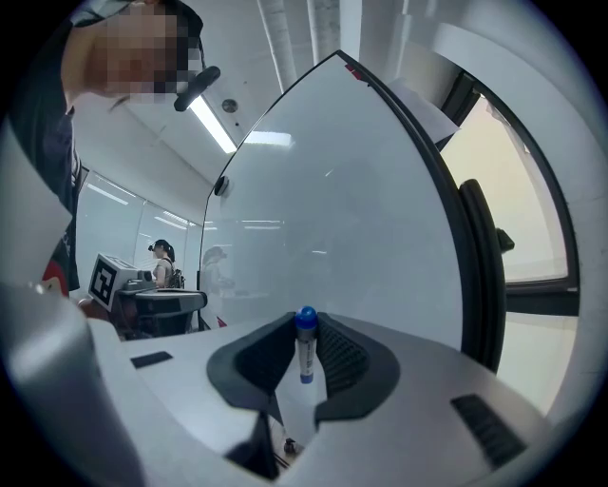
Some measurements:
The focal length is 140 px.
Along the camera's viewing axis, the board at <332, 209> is 20 cm out.
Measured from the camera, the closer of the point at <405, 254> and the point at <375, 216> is the point at <405, 254>.
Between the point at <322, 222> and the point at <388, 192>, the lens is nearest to the point at <388, 192>.
